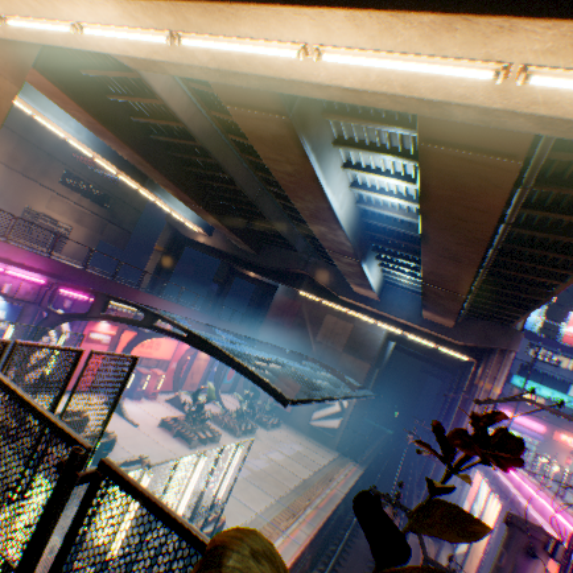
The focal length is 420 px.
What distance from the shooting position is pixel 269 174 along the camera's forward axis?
825 inches

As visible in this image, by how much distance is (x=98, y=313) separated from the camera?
708 inches

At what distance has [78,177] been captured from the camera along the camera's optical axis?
42.4 m

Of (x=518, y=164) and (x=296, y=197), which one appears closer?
(x=518, y=164)

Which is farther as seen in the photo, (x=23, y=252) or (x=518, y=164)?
(x=23, y=252)

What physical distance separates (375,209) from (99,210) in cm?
3794

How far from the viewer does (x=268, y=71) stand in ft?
21.8

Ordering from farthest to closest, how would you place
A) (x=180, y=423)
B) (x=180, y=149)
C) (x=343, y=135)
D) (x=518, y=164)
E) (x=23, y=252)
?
(x=180, y=423)
(x=180, y=149)
(x=23, y=252)
(x=343, y=135)
(x=518, y=164)

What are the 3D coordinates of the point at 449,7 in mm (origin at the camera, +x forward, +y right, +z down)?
(4486, 1650, -2891)

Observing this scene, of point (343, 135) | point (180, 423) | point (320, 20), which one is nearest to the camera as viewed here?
point (320, 20)

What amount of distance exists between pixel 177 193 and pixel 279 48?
21975 mm

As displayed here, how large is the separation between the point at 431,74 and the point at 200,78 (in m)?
5.50

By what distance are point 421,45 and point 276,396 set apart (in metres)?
12.2

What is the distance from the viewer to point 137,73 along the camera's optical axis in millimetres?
15295

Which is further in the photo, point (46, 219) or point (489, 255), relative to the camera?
point (46, 219)

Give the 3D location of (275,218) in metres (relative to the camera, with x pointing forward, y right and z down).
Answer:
(30.75, -0.98, -5.00)

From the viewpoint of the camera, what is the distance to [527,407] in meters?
59.4

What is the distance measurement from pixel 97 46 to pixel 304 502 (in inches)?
997

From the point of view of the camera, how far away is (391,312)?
34.1 meters

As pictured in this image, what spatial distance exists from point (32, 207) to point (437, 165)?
43.1 m

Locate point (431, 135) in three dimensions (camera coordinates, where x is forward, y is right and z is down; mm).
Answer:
(9471, 3053, -3289)

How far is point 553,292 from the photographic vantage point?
69.4 ft

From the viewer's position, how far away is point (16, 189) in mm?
36615
